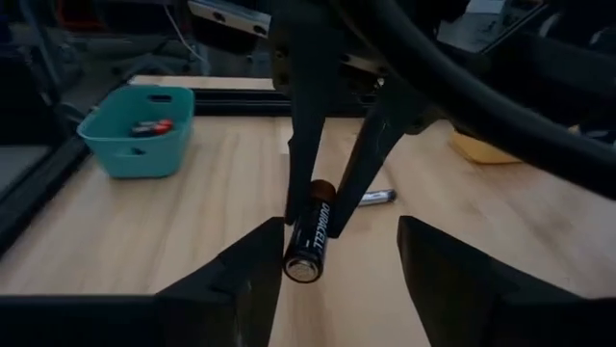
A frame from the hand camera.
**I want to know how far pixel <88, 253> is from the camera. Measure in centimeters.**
Around 28.0cm.

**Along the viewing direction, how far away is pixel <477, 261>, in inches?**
Estimated at 2.8in.

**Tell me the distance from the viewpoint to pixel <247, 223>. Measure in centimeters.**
The depth is 32.6cm.

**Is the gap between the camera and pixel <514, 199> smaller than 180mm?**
no

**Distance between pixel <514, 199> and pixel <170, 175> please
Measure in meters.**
About 0.430m, straight-line.

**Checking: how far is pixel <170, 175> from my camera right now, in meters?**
0.381m from the camera.

